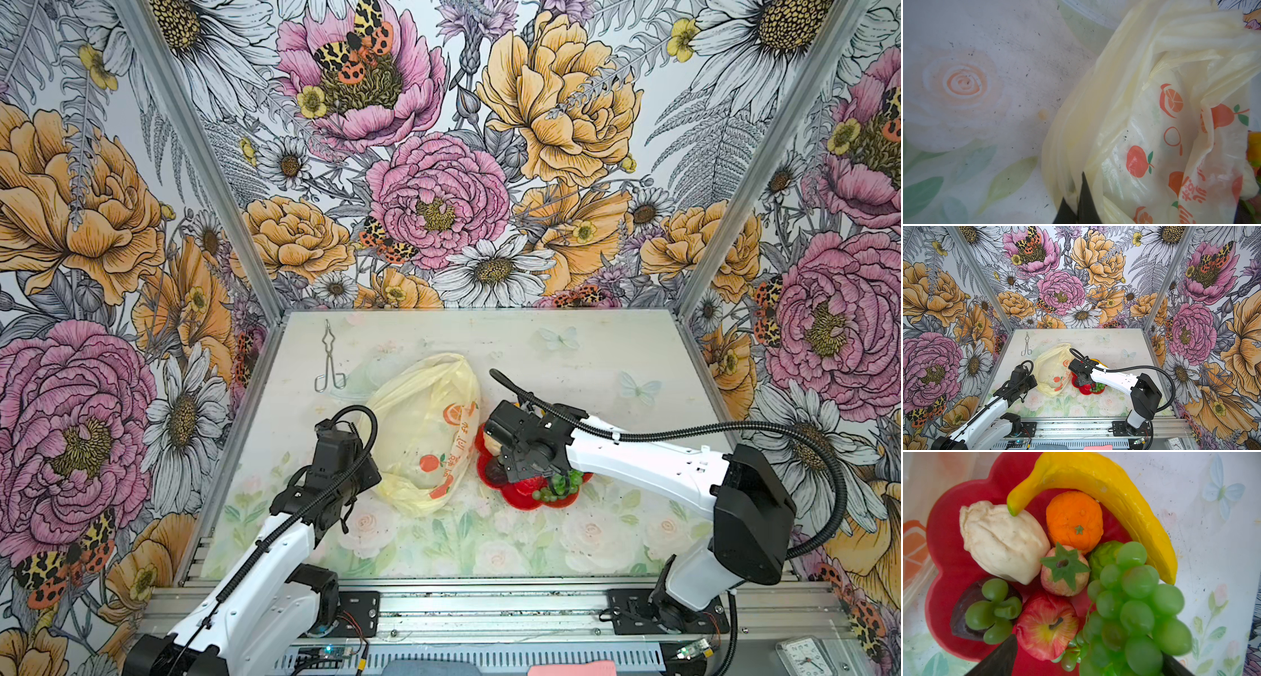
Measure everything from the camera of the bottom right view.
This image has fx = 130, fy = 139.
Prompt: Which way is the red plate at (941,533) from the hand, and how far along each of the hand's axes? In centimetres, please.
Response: left by 11.8, then up by 6.6, then forward by 5.2

